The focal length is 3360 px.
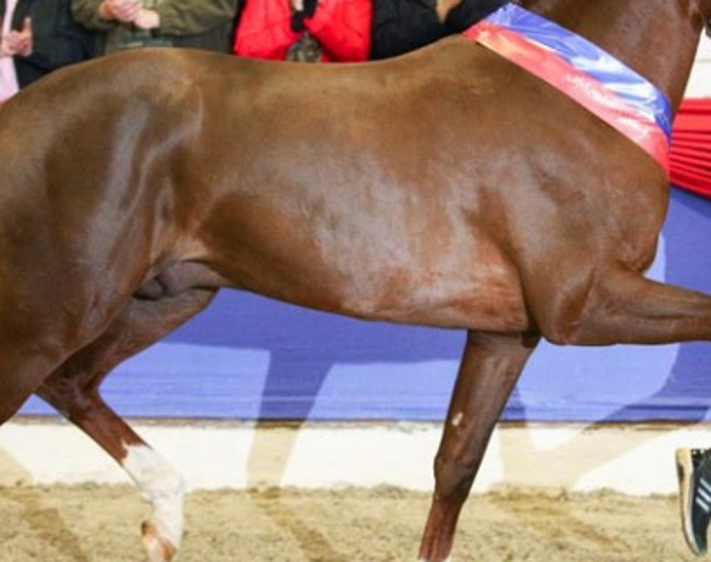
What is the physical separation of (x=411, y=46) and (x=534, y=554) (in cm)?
342

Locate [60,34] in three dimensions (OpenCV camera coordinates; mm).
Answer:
(-1203, -1006, 13699)

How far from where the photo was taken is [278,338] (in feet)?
39.4

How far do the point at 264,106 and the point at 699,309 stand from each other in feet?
4.25

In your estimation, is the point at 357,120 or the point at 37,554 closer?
the point at 357,120

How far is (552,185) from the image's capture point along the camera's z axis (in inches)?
331

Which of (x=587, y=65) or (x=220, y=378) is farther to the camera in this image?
(x=220, y=378)

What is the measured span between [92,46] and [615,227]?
569 cm

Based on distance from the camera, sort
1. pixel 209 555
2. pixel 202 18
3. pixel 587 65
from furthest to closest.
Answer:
pixel 202 18 → pixel 209 555 → pixel 587 65

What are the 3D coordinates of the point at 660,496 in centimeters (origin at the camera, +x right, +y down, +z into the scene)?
(106, 75, 1169)

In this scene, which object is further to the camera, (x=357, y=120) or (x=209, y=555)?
(x=209, y=555)

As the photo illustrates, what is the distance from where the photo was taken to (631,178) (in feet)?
27.5

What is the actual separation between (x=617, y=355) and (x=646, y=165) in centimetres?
349

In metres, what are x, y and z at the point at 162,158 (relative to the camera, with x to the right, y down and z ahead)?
(-0.50, -0.32, 8.73)

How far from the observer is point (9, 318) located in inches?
341

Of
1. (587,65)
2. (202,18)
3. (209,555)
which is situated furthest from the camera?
(202,18)

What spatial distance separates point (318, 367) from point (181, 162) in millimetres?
3348

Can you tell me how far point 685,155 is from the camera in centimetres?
1170

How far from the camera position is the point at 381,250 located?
852cm

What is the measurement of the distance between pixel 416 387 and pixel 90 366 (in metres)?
2.67

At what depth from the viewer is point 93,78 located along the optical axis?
8.82 metres

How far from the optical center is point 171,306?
31.7 ft

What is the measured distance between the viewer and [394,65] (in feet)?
28.9
